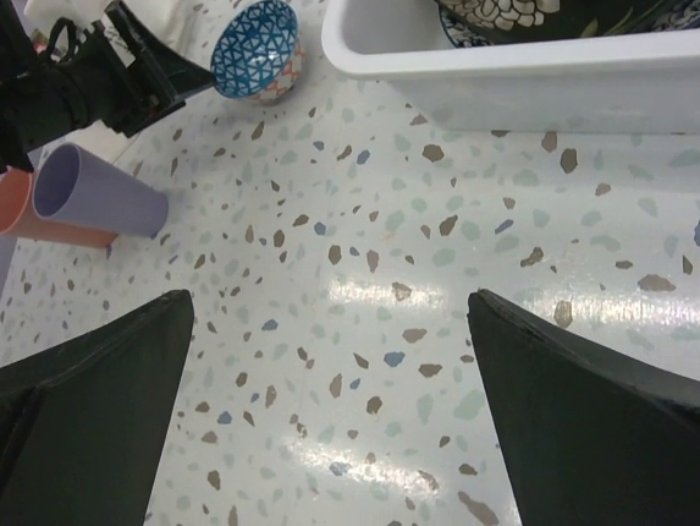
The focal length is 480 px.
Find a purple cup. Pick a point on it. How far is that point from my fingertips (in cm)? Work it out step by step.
Where the fingertips would meet: at (327, 297), depth ≈ 14.9 cm
Purple cup: at (82, 190), depth ≈ 48.9 cm
Ahead = object depth - fingertip depth = 48.9 - 14.9 = 34.0 cm
Right of the fingertips ≈ -25.5 cm
Down from the fingertips ≈ -6.9 cm
Distance = √(ahead² + right² + down²) = √(34.0² + (-25.5)² + (-6.9)²) = 43.1 cm
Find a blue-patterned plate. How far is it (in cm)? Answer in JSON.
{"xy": [693, 11], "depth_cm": 28.9}
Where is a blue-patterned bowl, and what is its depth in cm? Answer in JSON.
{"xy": [258, 54], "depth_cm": 55.8}
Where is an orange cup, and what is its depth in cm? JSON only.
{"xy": [11, 214], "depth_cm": 58.4}
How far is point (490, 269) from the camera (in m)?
0.380
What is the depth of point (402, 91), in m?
0.355
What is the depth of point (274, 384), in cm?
45.6
